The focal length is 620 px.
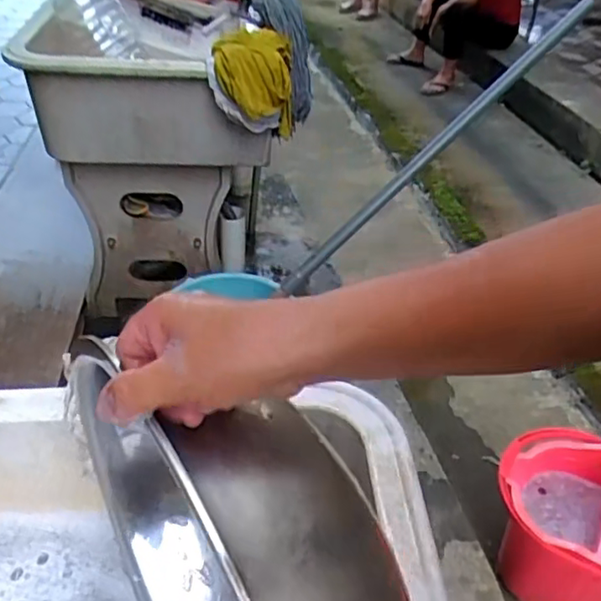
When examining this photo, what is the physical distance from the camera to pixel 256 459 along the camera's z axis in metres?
0.34

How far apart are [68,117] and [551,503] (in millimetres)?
1262

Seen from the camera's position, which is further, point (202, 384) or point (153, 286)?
point (153, 286)

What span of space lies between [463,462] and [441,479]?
7.66 inches

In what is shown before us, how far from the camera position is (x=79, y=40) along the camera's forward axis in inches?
57.29

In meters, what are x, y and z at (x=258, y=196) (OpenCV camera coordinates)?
(-0.147, -0.359, 2.157)

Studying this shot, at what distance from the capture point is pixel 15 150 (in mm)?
2298

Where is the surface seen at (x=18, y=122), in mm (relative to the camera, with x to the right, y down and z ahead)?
(-1045, -662, 2313)

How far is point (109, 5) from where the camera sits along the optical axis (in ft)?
4.52

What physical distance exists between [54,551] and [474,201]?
227.9 cm

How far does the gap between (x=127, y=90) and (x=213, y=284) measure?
17.87 inches

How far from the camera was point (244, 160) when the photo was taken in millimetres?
1402

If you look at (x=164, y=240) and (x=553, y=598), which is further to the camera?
(x=164, y=240)

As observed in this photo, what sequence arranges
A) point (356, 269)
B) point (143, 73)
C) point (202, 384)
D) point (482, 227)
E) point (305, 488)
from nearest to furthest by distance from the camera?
point (202, 384) → point (305, 488) → point (143, 73) → point (356, 269) → point (482, 227)

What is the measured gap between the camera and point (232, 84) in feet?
3.98

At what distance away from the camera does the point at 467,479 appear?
5.346ft

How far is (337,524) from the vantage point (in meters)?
0.33

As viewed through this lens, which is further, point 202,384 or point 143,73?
point 143,73

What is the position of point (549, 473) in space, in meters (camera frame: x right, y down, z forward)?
(0.519, 0.361, 1.299)

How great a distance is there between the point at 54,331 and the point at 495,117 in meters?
1.80

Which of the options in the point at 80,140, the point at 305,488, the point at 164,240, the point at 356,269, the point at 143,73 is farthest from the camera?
the point at 356,269

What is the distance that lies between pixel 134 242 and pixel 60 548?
998mm

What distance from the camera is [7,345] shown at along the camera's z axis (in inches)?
61.33
